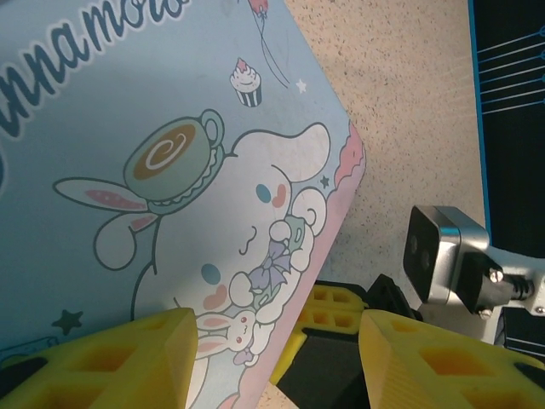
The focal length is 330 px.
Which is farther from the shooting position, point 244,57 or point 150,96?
point 244,57

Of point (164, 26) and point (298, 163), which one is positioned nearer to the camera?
point (164, 26)

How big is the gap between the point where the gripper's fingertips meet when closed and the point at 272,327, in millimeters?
32

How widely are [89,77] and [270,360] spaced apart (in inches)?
4.27

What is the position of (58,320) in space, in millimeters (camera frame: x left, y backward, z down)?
(49, -75, 27)

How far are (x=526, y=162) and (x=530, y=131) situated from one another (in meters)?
0.05

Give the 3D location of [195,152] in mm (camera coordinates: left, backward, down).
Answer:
(24, -102, -16)

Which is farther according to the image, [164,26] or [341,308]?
[341,308]

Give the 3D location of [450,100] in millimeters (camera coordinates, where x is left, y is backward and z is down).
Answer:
(-254, -470, -147)

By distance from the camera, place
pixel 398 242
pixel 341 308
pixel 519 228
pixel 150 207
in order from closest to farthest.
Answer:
pixel 150 207
pixel 341 308
pixel 398 242
pixel 519 228

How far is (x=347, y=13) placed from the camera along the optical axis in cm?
29.7

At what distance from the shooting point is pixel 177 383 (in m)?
0.08

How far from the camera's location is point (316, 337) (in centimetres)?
15.5

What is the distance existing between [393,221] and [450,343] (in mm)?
288

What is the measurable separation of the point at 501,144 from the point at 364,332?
2.142ft

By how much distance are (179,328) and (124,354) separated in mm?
13

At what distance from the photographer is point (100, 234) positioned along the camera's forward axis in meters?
0.08

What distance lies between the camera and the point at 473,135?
0.54 metres

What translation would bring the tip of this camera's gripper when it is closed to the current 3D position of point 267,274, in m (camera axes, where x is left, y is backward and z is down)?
(0.003, -0.028, -0.008)

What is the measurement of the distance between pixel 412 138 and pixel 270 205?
1.033ft

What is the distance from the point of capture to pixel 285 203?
128 millimetres

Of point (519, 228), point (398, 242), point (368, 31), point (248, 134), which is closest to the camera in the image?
point (248, 134)

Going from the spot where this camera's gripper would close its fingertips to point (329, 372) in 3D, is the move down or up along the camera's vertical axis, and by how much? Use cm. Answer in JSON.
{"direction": "down", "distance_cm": 4.8}

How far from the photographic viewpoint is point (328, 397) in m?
0.17

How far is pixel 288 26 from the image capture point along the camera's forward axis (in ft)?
0.43

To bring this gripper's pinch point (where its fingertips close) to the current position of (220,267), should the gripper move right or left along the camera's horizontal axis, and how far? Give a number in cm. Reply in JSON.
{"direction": "left", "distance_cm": 1.8}

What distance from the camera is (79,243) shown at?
7.9 cm
